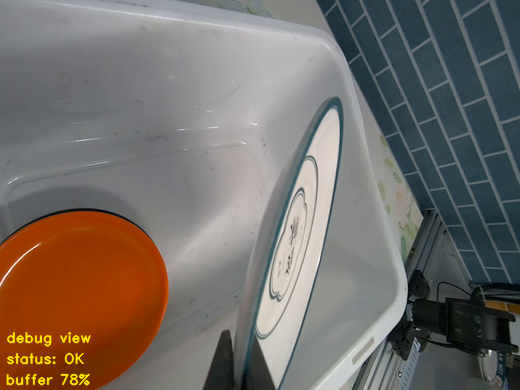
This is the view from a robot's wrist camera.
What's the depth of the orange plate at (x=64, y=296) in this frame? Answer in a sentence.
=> From where the picture was taken, the orange plate at (x=64, y=296) is about 175 millimetres away.
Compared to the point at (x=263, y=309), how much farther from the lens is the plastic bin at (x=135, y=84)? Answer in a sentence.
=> From the camera, the plastic bin at (x=135, y=84) is more distant than the point at (x=263, y=309) by 93 millimetres.
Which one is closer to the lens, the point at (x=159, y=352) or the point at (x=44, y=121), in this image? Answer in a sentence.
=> Of the point at (x=44, y=121) and the point at (x=159, y=352), the one nearer the lens is the point at (x=44, y=121).
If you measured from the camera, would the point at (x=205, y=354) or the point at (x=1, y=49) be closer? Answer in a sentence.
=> For the point at (x=205, y=354) versus the point at (x=1, y=49), closer to the camera is the point at (x=1, y=49).
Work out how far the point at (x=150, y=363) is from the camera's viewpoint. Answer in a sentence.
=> From where the picture was taken, the point at (x=150, y=363) is about 223 millimetres away.
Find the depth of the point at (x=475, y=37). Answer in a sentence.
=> In camera coordinates, the point at (x=475, y=37) has a depth of 501 millimetres.
